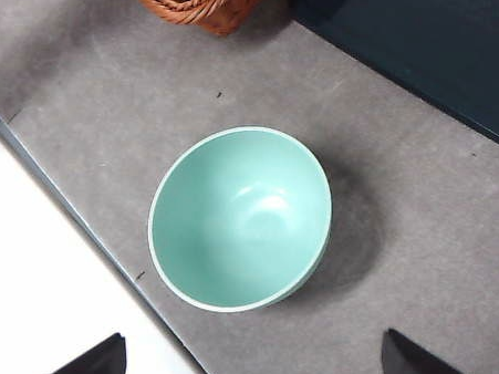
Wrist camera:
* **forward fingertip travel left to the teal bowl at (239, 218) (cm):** 23.3
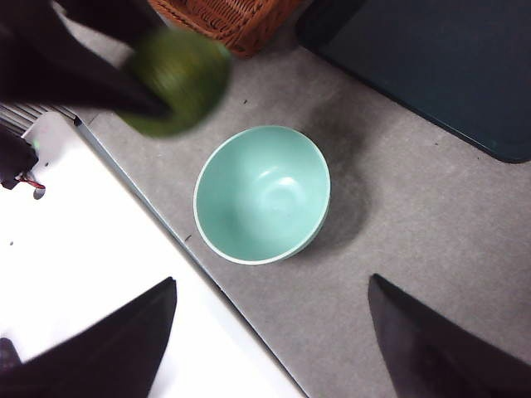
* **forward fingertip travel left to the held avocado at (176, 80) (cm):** 6.2
